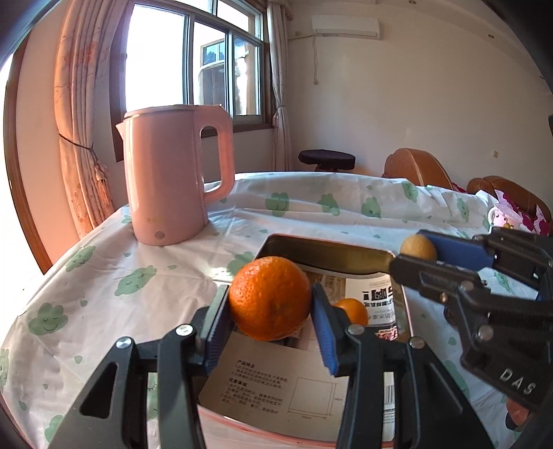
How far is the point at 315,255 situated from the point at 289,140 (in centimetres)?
223.9

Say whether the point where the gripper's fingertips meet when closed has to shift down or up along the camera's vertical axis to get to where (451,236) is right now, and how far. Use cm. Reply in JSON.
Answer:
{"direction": "up", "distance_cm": 3.5}

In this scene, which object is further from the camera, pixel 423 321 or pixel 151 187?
pixel 151 187

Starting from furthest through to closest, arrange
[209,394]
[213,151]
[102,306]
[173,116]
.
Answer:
1. [213,151]
2. [173,116]
3. [102,306]
4. [209,394]

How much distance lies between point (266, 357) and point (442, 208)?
1.566 feet

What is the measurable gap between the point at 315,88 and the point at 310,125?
1.584 feet

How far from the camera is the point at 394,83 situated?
1.581 meters

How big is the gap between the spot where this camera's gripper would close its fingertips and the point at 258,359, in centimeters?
7.3

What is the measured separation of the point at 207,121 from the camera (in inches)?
10.98

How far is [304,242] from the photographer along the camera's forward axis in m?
0.239

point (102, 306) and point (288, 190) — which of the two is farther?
point (288, 190)

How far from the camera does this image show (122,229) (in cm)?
30.8

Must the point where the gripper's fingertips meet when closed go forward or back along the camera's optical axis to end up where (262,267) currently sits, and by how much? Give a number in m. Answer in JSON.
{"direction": "back", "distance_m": 0.028}

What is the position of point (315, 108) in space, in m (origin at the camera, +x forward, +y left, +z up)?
(2.110, -0.523, 1.490)

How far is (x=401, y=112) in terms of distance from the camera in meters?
1.725

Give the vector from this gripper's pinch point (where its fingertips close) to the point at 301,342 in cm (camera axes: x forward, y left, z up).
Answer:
(4.0, -2.7, -5.9)

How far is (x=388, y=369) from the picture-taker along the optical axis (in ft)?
0.198

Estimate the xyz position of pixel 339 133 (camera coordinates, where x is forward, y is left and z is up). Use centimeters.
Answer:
(215.0, -80.3, 118.8)

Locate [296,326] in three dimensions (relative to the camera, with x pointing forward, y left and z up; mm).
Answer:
(97, -13, -45)

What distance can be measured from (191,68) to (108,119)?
731mm

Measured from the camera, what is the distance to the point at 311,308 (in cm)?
10.5

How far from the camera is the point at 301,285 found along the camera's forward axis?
0.101 meters

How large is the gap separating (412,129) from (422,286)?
8.497 feet

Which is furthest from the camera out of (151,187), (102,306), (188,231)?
(188,231)

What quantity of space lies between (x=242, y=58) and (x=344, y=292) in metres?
2.198

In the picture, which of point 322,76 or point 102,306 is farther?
point 322,76

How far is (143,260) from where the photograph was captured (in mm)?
268
